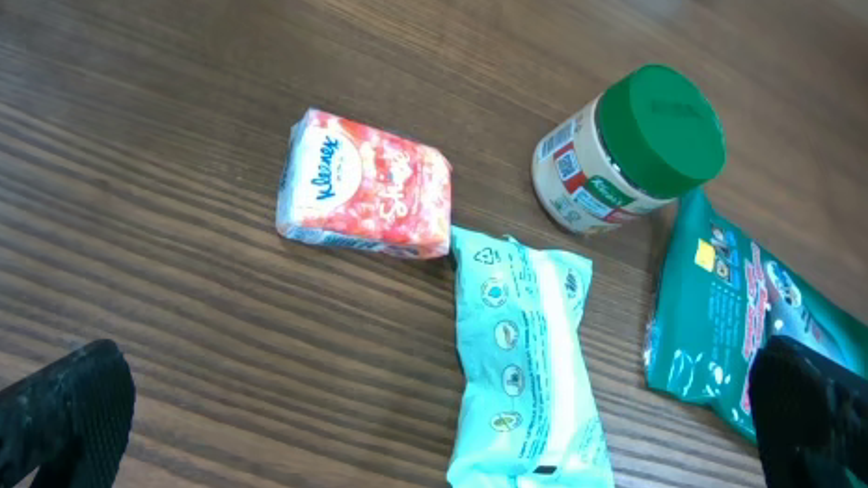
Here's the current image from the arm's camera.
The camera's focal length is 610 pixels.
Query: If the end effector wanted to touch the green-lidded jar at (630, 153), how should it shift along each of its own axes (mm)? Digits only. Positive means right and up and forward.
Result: (88, -52, 188)
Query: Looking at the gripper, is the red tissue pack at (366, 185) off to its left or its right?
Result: left
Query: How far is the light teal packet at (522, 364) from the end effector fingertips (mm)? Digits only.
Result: 165
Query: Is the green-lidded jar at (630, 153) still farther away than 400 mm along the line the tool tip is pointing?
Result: No
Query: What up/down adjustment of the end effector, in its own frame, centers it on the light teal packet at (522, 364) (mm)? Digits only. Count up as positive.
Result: -114
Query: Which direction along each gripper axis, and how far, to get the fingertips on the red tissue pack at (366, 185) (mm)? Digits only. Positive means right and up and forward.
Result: (-33, -51, 155)
